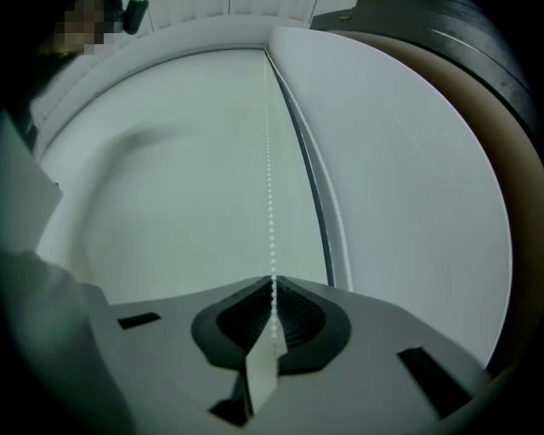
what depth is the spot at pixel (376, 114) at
10.2 cm
